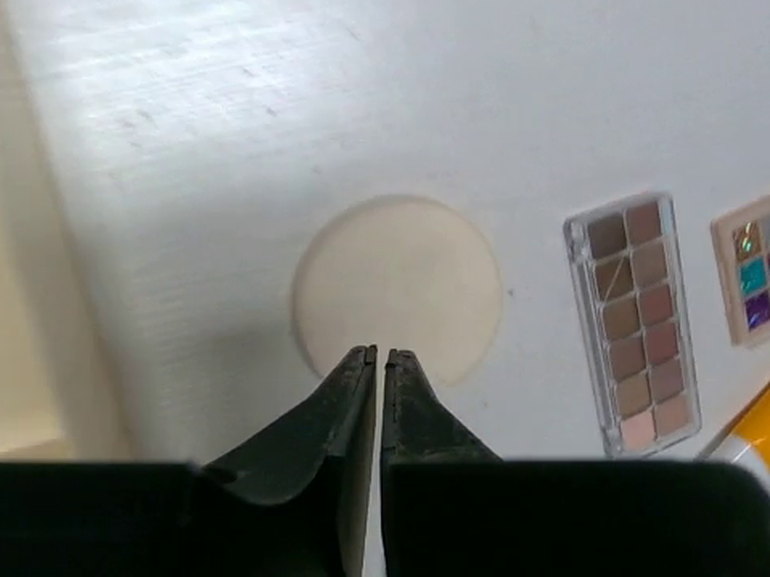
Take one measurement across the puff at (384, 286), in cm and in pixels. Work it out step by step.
Physical size ≈ 9.4 cm
Edges: (293, 280), (503, 296)
Size in the image = √((503 − 293)² + (296 − 280)²) = 211 px
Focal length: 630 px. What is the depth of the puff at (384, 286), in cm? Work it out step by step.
Distance = focal length × physical size / size in the image = 630 × 9.4 / 211 = 28.1 cm
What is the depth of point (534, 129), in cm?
27.3
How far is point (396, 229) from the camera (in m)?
0.263
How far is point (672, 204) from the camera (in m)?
0.299
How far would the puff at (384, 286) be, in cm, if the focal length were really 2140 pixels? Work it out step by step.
Distance = focal length × physical size / size in the image = 2140 × 9.4 / 211 = 95.3 cm
